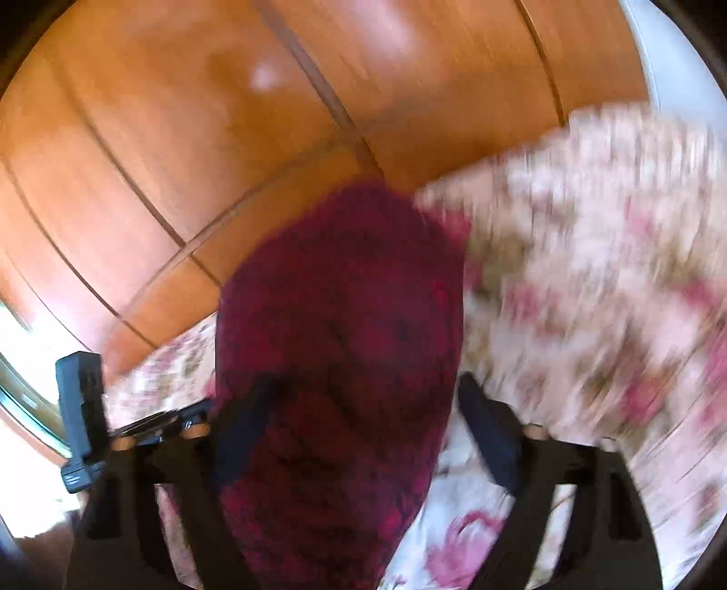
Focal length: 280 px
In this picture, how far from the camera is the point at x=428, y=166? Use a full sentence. The point at x=428, y=166 appears at a camera distance of 44.4 centimeters.
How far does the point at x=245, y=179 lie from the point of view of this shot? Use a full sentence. From the viewpoint of this photo, the point at x=245, y=179 is 42.8 centimeters away.
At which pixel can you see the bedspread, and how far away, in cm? x=591, y=254, 19.9 centimeters
